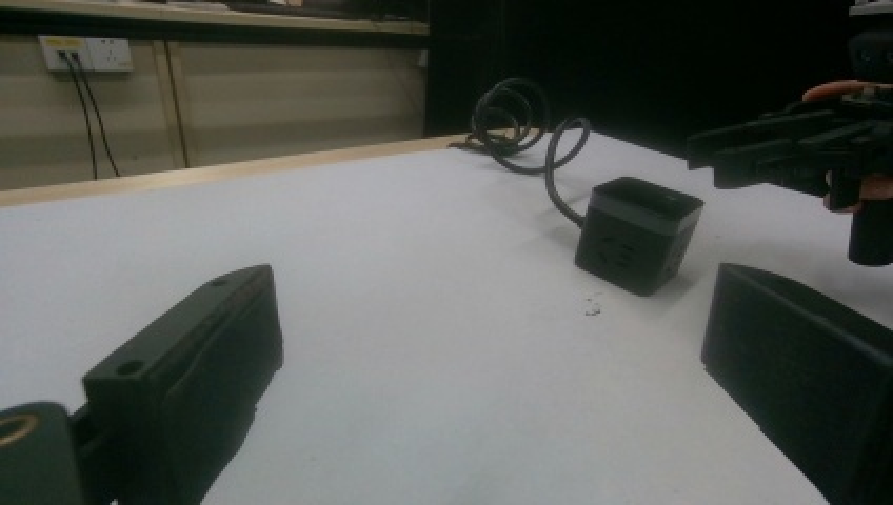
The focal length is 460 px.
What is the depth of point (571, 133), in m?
0.689
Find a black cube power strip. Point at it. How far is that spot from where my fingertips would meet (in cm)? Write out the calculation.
Where the fingertips would meet: at (485, 282), depth ≈ 11.4 cm
Black cube power strip: at (643, 215), depth ≈ 28.2 cm
Forward = object depth - fingertip depth = 28.2 - 11.4 = 16.8 cm
Right of the fingertips ≈ 11.2 cm
Down from the fingertips ≈ -3.0 cm
Straight-line distance = sqrt(forward^2 + right^2 + down^2) = sqrt(16.8^2 + 11.2^2 + (-3.0)^2) = 20.4 cm
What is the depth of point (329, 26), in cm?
136.5
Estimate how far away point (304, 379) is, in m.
0.207
